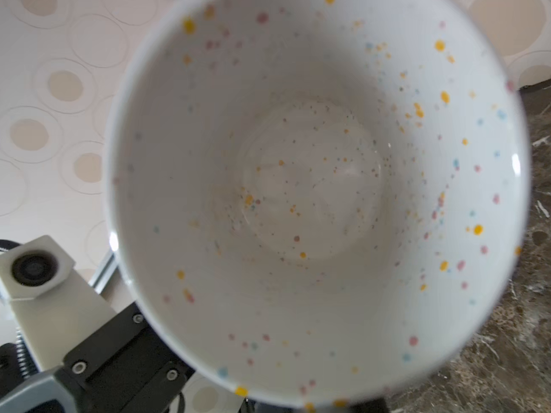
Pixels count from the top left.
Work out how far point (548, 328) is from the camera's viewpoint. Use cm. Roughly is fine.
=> 23
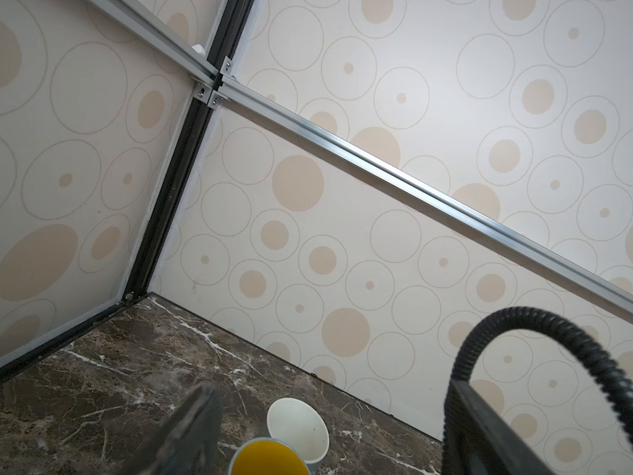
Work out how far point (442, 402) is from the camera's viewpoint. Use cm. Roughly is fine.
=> 66
